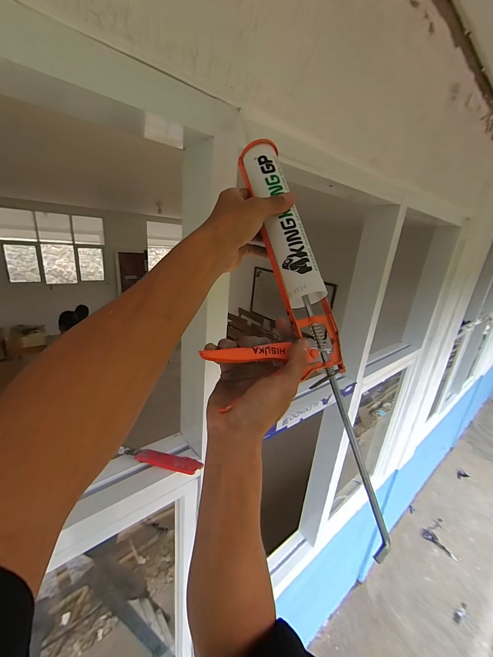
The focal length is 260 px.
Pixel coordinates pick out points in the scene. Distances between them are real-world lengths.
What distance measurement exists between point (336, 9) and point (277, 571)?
1838 mm

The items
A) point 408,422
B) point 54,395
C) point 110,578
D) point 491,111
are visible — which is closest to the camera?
point 54,395

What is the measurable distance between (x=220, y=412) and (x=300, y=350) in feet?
0.33

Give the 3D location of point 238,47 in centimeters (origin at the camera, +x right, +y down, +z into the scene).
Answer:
(-1.0, -36.1, 33.9)

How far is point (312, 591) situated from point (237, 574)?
2326 millimetres

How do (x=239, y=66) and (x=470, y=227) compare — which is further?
(x=470, y=227)

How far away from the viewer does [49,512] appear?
142 millimetres

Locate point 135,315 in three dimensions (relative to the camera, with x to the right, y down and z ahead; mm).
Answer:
(-83, -10, 197)

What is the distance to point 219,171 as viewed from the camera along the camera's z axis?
1.310ft

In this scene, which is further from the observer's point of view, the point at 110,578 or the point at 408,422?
the point at 408,422

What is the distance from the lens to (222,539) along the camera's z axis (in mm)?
248

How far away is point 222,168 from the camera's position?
0.40m

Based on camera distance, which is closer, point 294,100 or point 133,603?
point 294,100

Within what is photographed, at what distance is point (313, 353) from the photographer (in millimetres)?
293

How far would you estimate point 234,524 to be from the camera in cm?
24.8

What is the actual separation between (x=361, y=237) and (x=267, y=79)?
1.879 feet

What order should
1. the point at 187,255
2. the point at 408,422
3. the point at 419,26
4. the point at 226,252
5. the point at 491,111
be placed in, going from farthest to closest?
the point at 408,422 > the point at 491,111 > the point at 419,26 > the point at 226,252 > the point at 187,255

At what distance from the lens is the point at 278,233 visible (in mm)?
315

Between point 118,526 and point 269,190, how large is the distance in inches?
25.28

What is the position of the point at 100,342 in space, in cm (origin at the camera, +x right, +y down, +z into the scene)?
(-9.8, 1.0, 17.8)

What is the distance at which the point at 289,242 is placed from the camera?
12.08 inches

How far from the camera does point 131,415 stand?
196 millimetres

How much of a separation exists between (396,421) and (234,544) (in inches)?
61.76
